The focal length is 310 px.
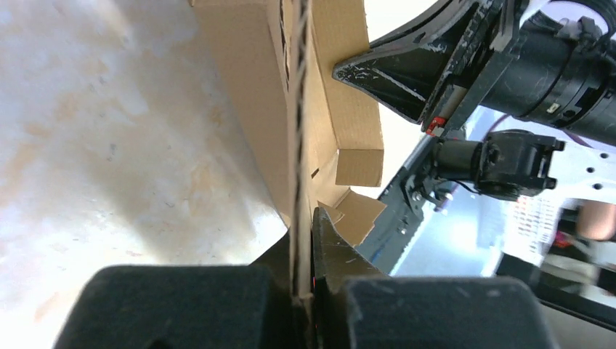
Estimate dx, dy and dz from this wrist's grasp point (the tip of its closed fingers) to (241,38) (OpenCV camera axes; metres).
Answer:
(-0.042, -0.098, 0.033)

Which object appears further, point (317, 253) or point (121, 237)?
point (121, 237)

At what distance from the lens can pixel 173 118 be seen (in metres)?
0.213

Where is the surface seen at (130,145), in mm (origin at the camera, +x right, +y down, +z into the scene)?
(-115, -19, 196)

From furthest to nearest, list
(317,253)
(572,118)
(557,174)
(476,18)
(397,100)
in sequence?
1. (557,174)
2. (397,100)
3. (572,118)
4. (476,18)
5. (317,253)

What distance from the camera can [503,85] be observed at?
18.8 cm

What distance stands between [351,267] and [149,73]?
0.184m

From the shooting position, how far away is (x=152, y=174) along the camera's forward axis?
0.209 metres

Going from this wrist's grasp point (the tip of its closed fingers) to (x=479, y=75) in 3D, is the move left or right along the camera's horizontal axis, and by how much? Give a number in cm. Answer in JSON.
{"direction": "right", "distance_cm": 9.6}

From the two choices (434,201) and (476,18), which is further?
(434,201)

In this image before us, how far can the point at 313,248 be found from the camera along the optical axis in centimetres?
9.8

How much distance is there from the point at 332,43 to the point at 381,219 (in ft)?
0.823

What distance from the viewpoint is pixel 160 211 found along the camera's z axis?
0.217 meters

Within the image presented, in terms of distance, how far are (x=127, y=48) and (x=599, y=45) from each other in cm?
27.4

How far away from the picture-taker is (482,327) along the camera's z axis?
3.0 centimetres

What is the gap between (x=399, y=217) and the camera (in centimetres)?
44.8

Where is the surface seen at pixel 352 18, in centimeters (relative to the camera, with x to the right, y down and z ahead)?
(2.8, -11.1, 22.3)

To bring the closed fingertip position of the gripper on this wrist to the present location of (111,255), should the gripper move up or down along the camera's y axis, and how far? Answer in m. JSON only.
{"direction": "down", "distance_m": 0.033}

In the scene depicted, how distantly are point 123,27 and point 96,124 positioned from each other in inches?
2.35

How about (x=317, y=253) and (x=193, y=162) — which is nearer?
(x=317, y=253)

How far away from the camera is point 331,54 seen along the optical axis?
0.813 feet

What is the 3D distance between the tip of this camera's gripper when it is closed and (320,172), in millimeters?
142

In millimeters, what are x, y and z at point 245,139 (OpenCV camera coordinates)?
(-55, -29, 254)

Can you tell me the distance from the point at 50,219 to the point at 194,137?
3.76 inches

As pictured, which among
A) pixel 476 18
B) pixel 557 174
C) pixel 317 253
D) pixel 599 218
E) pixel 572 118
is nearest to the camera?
pixel 317 253

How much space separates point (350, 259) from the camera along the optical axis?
0.294 ft
